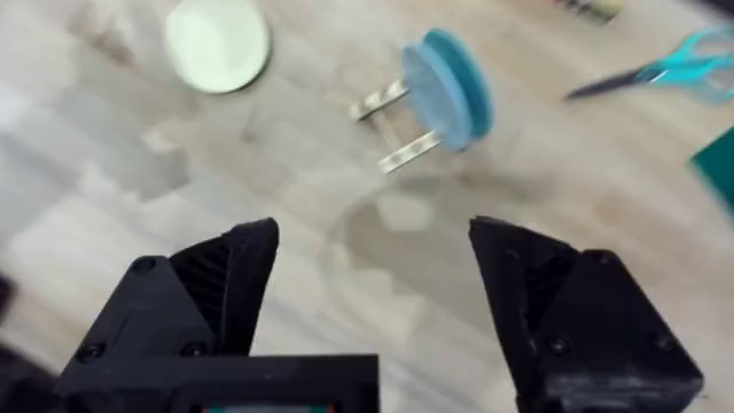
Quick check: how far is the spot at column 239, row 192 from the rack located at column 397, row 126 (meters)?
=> That's roughly 0.20 m.
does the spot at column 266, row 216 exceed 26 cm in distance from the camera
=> Yes.
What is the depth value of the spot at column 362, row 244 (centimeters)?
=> The spot at column 362, row 244 sits about 48 cm away.
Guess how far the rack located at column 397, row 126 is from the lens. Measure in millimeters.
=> I'd say 479 mm.
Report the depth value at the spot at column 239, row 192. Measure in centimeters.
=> Around 48 cm.
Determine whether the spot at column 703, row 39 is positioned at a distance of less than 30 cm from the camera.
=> No.
